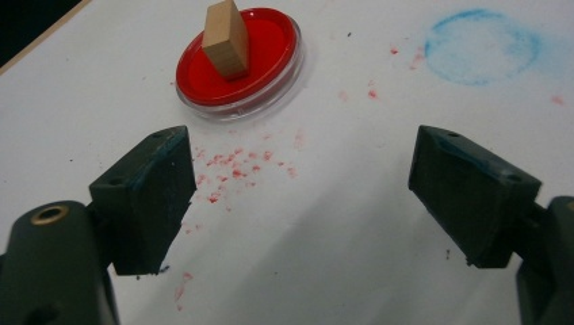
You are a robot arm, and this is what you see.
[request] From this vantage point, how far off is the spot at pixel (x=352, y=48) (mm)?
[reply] 163
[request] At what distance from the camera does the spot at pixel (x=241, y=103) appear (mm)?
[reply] 152
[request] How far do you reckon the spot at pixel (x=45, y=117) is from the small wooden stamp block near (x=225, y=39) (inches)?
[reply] 7.8
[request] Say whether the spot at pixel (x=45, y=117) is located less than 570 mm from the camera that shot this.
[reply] Yes.
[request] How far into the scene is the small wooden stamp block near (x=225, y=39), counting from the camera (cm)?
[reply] 13.8
